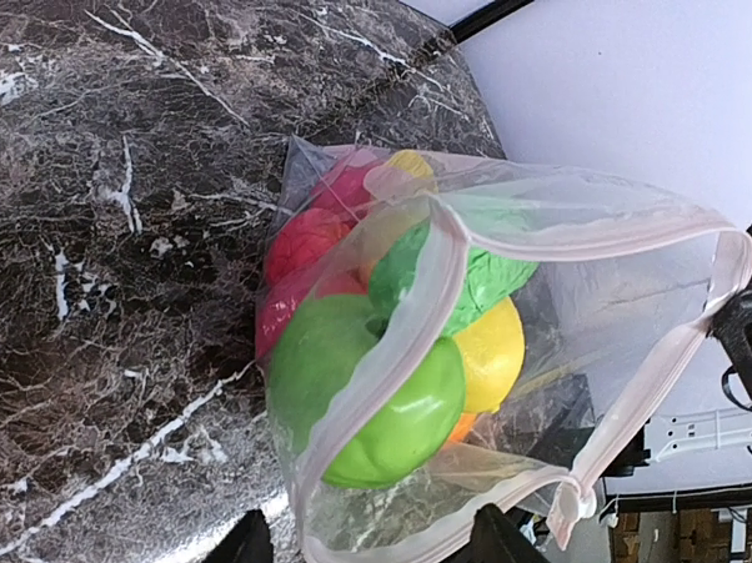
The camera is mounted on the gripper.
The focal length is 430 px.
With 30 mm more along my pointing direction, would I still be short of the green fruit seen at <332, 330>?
yes
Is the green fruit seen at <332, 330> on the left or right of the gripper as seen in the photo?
left
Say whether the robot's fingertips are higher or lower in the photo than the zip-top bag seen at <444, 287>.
lower
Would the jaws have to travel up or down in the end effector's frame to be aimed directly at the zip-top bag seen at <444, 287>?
up
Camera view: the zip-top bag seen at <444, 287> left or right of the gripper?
right
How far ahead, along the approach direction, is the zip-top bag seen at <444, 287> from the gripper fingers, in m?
0.024 m
